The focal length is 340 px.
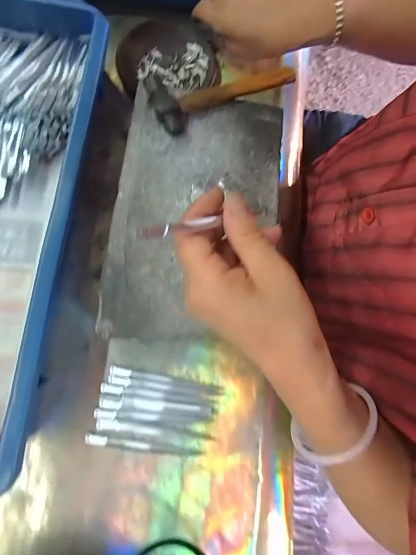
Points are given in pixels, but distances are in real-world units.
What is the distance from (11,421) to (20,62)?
32.7cm

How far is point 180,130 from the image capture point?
29.8 centimetres

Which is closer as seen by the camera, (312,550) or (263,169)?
(263,169)

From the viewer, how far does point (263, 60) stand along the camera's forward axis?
0.35 meters

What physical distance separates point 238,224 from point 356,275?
11.8 cm

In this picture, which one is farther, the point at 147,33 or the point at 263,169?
the point at 147,33

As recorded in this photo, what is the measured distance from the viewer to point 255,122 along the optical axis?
0.32m

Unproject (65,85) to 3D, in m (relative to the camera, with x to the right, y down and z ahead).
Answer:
(-0.136, -0.188, 0.302)

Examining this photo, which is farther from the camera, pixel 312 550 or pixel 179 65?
pixel 312 550

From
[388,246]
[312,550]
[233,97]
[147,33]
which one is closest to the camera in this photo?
[388,246]

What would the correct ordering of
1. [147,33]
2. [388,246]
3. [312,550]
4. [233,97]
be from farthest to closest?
1. [312,550]
2. [147,33]
3. [233,97]
4. [388,246]

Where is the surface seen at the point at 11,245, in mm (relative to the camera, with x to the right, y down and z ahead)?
(-193, -38, 339)

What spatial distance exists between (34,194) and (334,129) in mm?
389

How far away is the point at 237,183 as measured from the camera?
1.019 feet

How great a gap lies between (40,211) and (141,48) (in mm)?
227

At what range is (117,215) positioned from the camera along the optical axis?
0.30 m

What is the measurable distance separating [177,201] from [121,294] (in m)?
0.10

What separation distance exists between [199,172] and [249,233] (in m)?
0.13

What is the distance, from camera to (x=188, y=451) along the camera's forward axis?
33.9cm

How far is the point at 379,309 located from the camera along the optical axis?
0.25 m

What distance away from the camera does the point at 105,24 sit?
1.009ft

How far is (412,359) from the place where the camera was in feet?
0.86

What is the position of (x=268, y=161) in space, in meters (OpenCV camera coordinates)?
(0.061, -0.120, 0.316)
